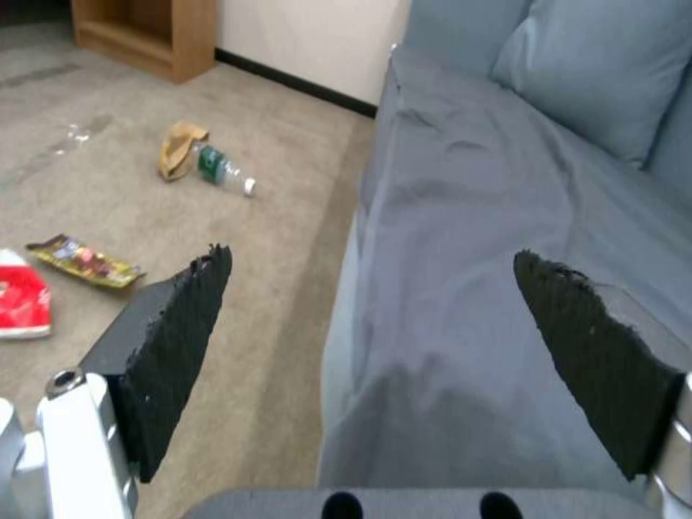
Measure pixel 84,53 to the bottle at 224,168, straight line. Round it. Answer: 88 cm
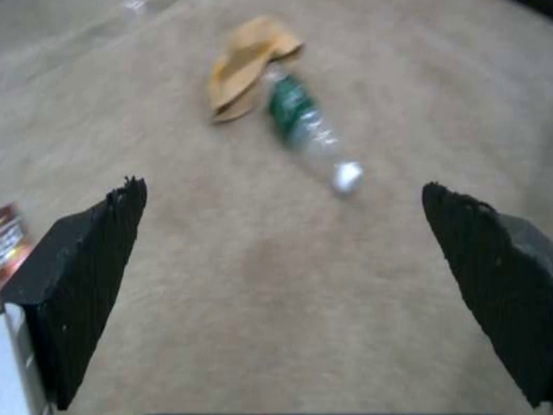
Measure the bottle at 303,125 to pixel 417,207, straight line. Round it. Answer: 18 cm
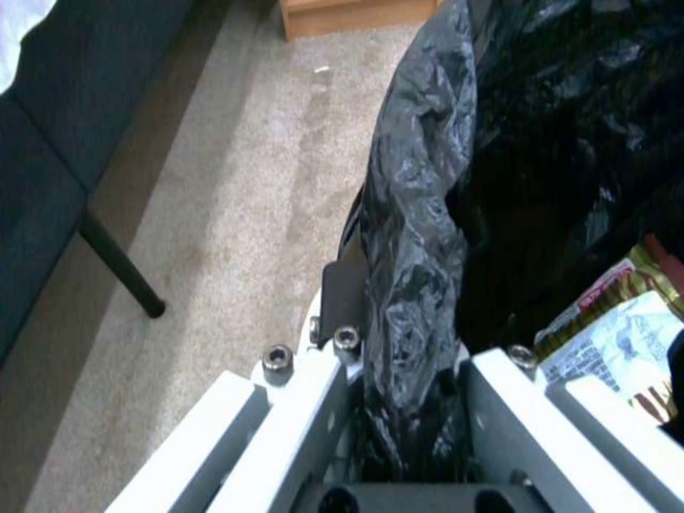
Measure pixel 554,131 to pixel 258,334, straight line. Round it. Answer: 43 cm
